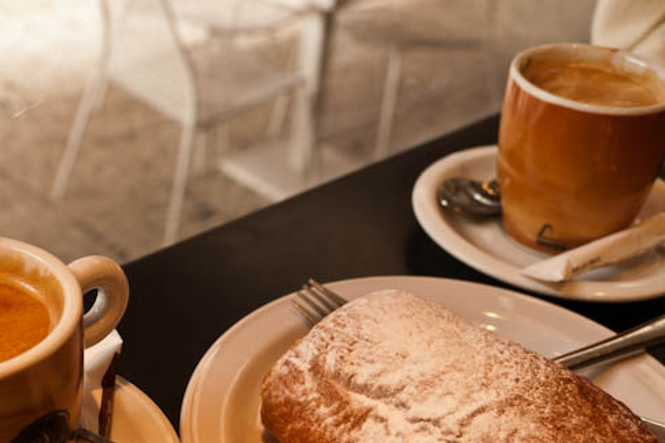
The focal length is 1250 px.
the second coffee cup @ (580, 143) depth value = 0.53 m.
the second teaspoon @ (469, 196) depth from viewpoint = 0.59 m.
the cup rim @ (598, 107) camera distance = 0.52 m.
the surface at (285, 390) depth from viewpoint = 0.44 m.
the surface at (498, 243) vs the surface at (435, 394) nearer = The surface at (435, 394).
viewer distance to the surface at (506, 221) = 0.58 m.
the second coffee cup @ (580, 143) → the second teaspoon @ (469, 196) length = 0.08 m.
